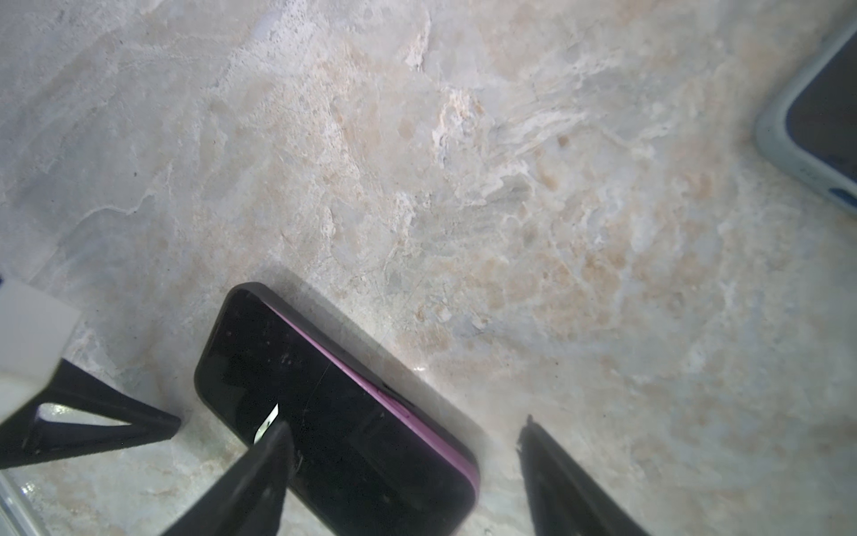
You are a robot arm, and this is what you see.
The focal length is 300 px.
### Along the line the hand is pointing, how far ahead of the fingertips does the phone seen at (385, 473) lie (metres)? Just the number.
0.022

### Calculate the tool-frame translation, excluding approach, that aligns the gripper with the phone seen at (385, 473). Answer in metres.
left: 0.008; down: 0.053

